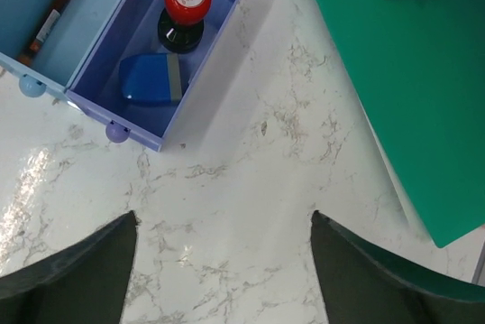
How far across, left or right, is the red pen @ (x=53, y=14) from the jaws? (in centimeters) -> 14.8 cm to the left
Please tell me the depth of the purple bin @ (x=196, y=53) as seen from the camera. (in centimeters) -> 33.5 cm
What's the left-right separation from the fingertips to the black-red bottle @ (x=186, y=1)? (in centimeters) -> 2.7 cm to the left
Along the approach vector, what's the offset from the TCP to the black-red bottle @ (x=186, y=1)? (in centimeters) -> 18.2 cm
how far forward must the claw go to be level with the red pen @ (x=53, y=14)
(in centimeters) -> 22.3 cm
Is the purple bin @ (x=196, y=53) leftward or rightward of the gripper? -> Left
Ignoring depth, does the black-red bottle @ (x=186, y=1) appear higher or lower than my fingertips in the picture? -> Higher
